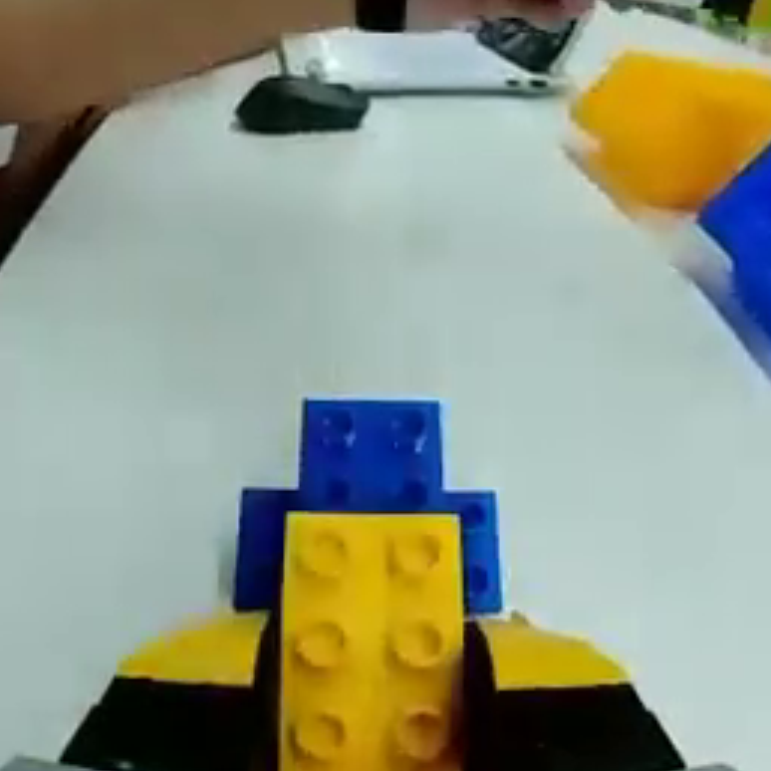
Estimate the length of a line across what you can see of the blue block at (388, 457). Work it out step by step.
Real span ~ 3.0 cm
Edges: (300, 457), (440, 457)
Apparent span = 440 - 300 = 140 px
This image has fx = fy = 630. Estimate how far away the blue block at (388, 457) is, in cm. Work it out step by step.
Distance from the camera = focal length * real span / apparent span = 630 * 3.0 / 140 = 13.5 cm
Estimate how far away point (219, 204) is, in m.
0.351
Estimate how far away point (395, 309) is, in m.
0.269
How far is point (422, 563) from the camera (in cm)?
10.5
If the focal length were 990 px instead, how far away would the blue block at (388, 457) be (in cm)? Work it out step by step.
Distance from the camera = focal length * real span / apparent span = 990 * 3.0 / 140 = 21.2 cm
